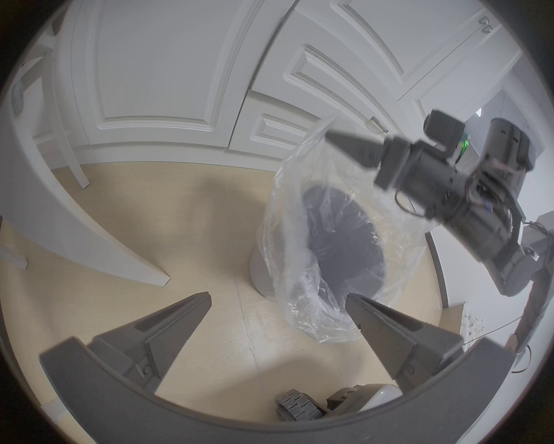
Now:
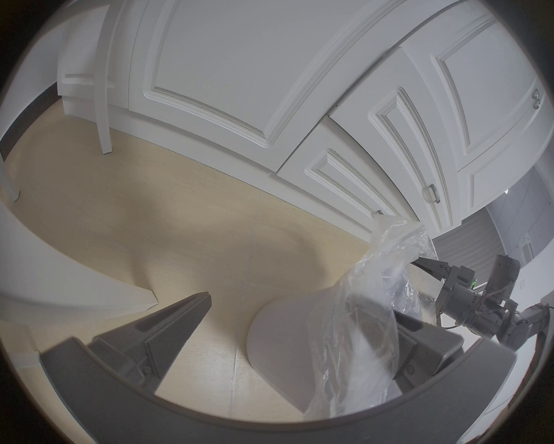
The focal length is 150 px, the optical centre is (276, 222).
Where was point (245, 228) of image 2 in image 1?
[218, 200]
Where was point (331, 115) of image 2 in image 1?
[253, 88]
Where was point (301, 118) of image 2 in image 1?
[230, 98]
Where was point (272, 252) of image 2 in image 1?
[245, 212]
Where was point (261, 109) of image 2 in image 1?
[195, 103]
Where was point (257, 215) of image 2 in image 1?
[225, 187]
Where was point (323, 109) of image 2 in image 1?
[245, 85]
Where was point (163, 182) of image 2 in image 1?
[141, 189]
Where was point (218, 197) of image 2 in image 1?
[188, 184]
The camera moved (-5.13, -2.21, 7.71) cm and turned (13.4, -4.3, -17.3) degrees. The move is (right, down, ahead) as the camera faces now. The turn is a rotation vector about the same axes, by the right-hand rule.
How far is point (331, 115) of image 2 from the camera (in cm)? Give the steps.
Match in image 1: (253, 88)
Lens distortion: too large to triangulate
Depth by eye ≈ 22.1 cm
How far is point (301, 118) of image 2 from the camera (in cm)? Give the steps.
Match in image 1: (230, 98)
Lens distortion: too large to triangulate
Depth by eye ≈ 24.3 cm
